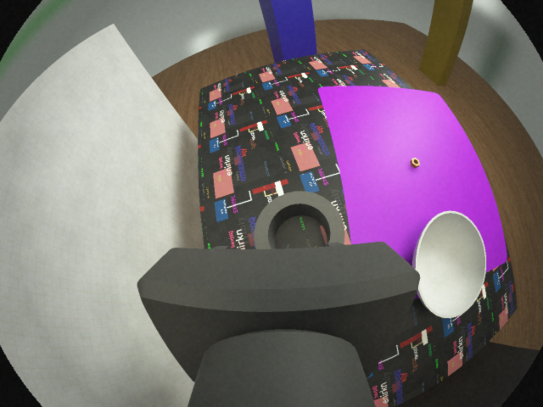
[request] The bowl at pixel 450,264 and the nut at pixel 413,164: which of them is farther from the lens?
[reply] the nut
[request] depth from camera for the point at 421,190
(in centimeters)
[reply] 25.3 cm
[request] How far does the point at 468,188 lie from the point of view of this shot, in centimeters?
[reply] 22.7 cm
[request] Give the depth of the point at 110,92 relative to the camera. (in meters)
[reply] 0.243 m
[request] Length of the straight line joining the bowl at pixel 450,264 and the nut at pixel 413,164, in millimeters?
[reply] 181 mm
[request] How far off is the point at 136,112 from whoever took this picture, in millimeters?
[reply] 332 mm
